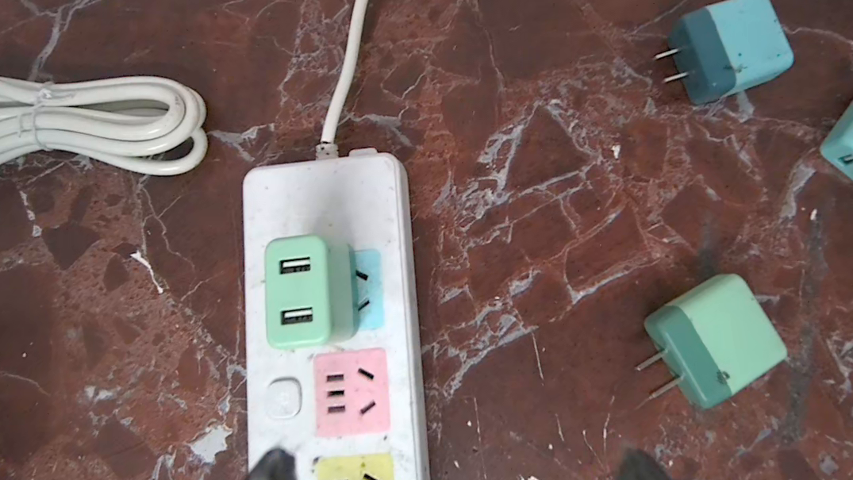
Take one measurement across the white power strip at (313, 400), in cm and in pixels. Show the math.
Physical span ≈ 8.1 cm
Endpoints: (247, 405), (423, 393)
Apparent span = √((423 - 247)² + (405 - 393)²) = 176 px
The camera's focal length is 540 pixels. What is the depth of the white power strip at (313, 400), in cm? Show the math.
Depth = focal length × physical span / apparent span = 540 × 8.1 / 176 = 24.9 cm
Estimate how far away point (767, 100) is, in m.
0.29
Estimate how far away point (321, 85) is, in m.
0.30
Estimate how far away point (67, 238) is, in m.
0.30
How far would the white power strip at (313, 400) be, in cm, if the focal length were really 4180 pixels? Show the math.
Depth = focal length × physical span / apparent span = 4180 × 8.1 / 176 = 192.4 cm
